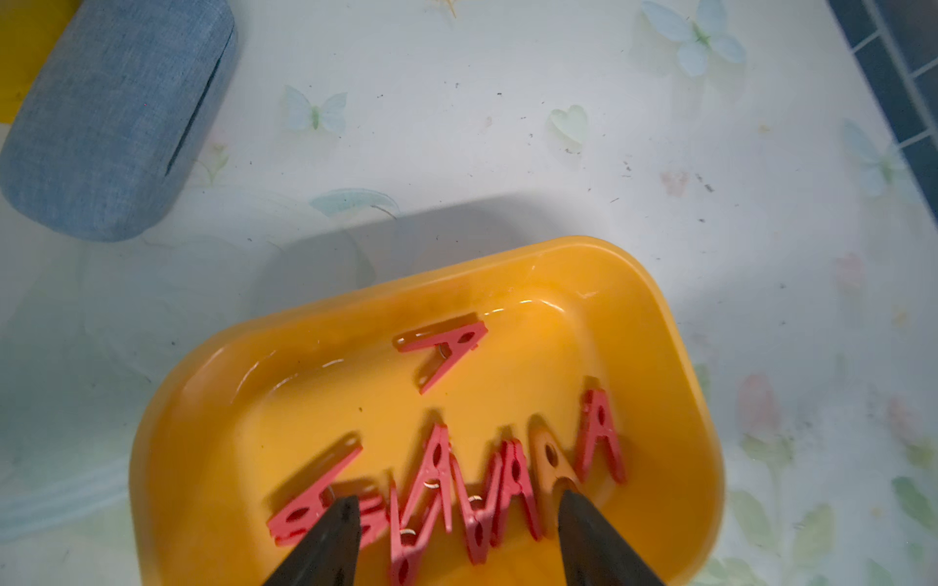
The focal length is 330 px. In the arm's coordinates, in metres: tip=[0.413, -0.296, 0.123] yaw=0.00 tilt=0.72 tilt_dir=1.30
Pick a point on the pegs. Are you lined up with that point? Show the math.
Pegs: at (437, 455)
Going straight down, the gripper lands at: (419, 441)
Gap right in the picture ≈ 0.011 m
Gap up in the picture ≈ -0.007 m
Picture right, in the arm's axes = (cos(yaw), sin(yaw)) = (cos(0.00), sin(0.00)) = (1.000, 0.000)
Picture up, in the arm's axes = (-sin(yaw), cos(yaw)) = (0.000, 1.000)
Move = gap right · picture right + gap up · picture up = 0.011 · (1.000, 0.000) + (-0.007) · (0.000, 1.000) = (0.011, -0.007) m
Goal = tip + move = (0.413, -0.296) + (0.011, -0.007) = (0.424, -0.303) m
Distance to move = √(0.011² + (-0.007)²) = 0.013 m
Lined up (within 0.02 m)? 0.013 < 0.02, so yes
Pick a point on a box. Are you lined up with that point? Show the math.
Box: at (660, 313)
Going straight down, the gripper lands at: (419, 441)
Gap right in the picture ≈ 0.114 m
Gap up in the picture ≈ 0.063 m
Picture right, in the arm's axes = (cos(yaw), sin(yaw)) = (cos(0.00), sin(0.00)) = (1.000, 0.000)
Picture up, in the arm's axes = (-sin(yaw), cos(yaw)) = (0.000, 1.000)
Move = gap right · picture right + gap up · picture up = 0.114 · (1.000, 0.000) + 0.063 · (0.000, 1.000) = (0.114, 0.063) m
Goal = tip + move = (0.413, -0.296) + (0.114, 0.063) = (0.527, -0.233) m
Distance to move = √(0.114² + 0.063²) = 0.130 m
Lined up (within 0.02 m)? 0.130 ≥ 0.02, so no
